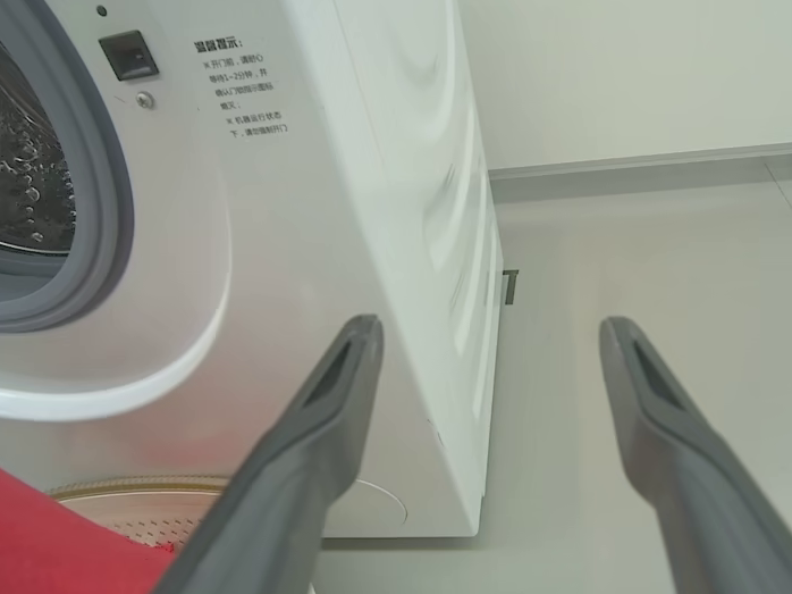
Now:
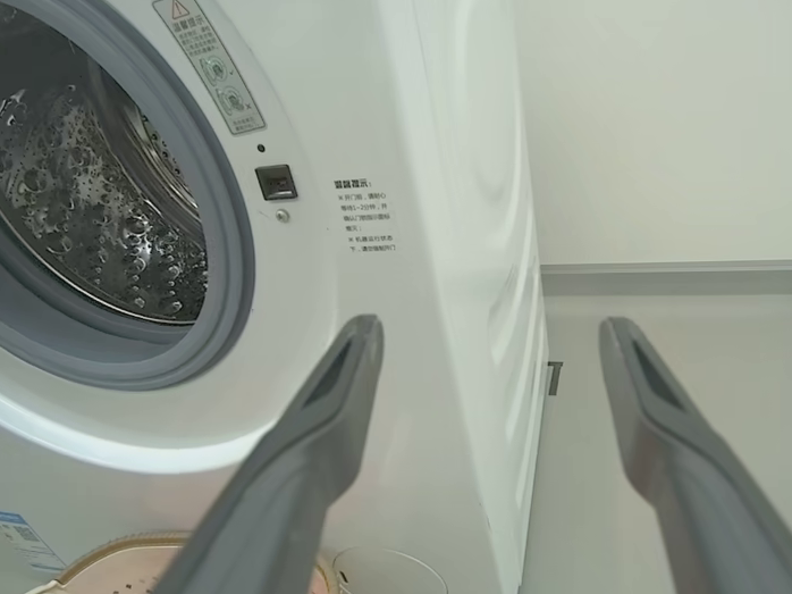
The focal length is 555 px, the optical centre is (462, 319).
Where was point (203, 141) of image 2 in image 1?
[28, 8]
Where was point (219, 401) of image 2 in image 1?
[121, 336]
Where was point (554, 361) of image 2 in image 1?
[509, 270]
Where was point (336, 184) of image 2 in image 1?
[197, 47]
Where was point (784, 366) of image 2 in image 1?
[742, 258]
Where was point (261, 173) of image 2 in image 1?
[108, 44]
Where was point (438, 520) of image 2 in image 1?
[385, 444]
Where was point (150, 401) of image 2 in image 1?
[43, 342]
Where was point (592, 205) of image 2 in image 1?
[539, 96]
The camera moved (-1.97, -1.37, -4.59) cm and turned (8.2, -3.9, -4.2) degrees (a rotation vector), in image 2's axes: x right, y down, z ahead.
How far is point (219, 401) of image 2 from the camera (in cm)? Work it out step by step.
Match in image 1: (121, 336)
Lens distortion: small
With the camera's turn undone = (121, 336) rotated by (-8.2, 3.9, 4.2) degrees = (164, 391)
Shift in x = 164 − 219 = -55 px
Pixels from centre = 164 − 462 = -298 px
Depth = (focal length × move right − pixels from centre × move ahead) ÷ shift = (555 × (-1.97) − (-298) × (-4.59)) ÷ (-55) = (-1093.35 − 1367.82) ÷ (-55) = -2461.17 ÷ (-55) = 44.7 cm
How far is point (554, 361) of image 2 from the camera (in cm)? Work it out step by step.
Match in image 1: (509, 270)
Lens distortion: small
With the camera's turn undone = (509, 270) rotated by (-8.2, 3.9, 4.2) degrees = (548, 354)
Shift in y = 354 − 361 = -7 px, too small to triangulate
Depth ≈ 88.8 cm
